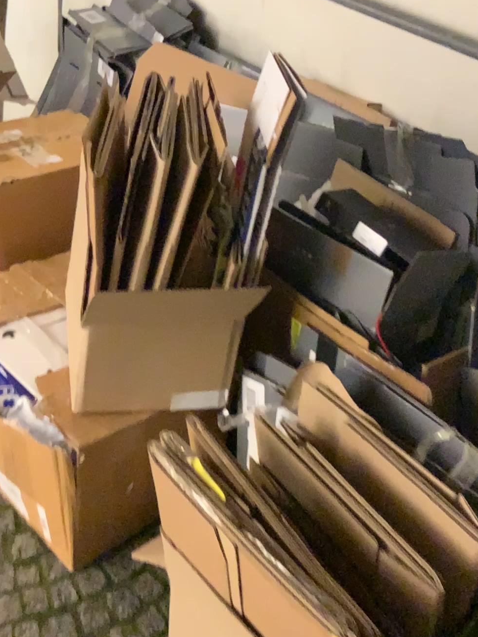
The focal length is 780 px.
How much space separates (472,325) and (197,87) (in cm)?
68

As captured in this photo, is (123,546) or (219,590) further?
(123,546)

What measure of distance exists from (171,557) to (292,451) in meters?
0.27

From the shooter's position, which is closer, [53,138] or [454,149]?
[454,149]

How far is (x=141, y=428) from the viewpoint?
144 cm

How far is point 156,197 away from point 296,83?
0.28 m

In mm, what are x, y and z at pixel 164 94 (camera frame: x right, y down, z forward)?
(-128, -383, 1338)

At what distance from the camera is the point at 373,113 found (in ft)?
6.31

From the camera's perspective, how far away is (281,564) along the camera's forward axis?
958 mm

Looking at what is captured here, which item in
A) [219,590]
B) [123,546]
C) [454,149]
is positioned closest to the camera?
[219,590]

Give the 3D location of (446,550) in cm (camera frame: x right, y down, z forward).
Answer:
(30, 33, 111)

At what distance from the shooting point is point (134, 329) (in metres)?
1.31

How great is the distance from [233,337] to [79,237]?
33 cm

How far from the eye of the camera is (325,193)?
1549mm

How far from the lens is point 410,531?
1186 millimetres

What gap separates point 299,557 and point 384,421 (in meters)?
0.36

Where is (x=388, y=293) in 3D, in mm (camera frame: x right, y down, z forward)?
(259, -44, 1359)

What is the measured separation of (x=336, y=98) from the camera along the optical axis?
205 cm

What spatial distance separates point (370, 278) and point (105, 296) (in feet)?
1.53

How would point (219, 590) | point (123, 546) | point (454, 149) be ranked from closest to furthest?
point (219, 590) → point (454, 149) → point (123, 546)

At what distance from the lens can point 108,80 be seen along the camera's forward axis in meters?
1.70

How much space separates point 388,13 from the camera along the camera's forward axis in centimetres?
186
